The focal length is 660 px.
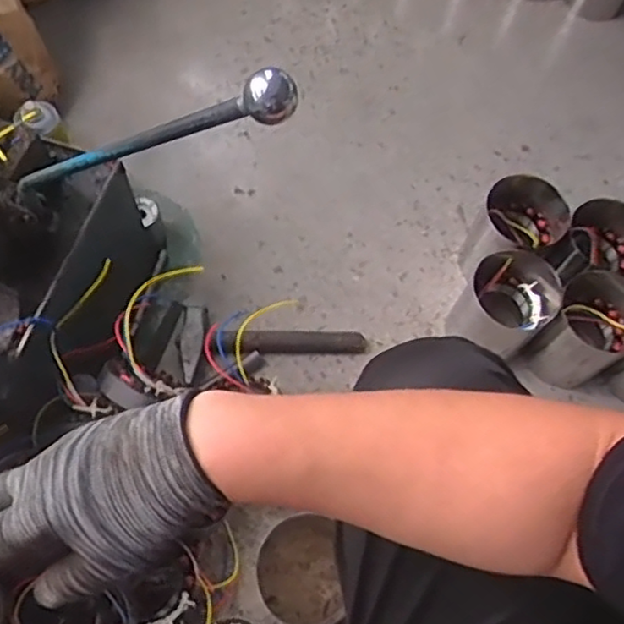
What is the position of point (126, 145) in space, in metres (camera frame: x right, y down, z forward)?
(-0.131, -0.117, 0.465)

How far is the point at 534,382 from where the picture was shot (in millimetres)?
1020

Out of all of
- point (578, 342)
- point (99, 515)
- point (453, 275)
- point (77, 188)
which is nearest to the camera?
point (99, 515)

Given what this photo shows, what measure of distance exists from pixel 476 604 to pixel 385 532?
10.7 cm

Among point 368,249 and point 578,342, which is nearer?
point 578,342

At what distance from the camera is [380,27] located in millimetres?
1292

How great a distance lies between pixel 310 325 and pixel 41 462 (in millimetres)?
674

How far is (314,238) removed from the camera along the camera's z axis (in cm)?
109.1

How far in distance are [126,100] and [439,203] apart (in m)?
0.597

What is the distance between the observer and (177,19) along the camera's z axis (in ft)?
4.293

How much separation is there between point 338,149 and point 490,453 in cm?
88.3

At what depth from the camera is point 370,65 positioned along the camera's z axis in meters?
1.252

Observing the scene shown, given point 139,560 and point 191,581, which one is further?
point 191,581

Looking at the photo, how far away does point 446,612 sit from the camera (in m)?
0.447

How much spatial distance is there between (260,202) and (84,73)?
0.472 metres

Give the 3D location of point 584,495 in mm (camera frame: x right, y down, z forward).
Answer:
(150, 101, 363)

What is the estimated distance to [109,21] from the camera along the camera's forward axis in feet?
4.245

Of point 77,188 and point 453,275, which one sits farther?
point 453,275

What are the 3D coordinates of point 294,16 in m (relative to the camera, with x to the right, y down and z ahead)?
(-0.034, -0.585, 1.302)

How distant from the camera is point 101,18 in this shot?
1.291 m

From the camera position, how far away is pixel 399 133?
3.837 ft

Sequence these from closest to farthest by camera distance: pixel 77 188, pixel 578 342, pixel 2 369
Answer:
pixel 2 369, pixel 77 188, pixel 578 342

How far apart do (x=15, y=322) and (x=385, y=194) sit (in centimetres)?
64.9
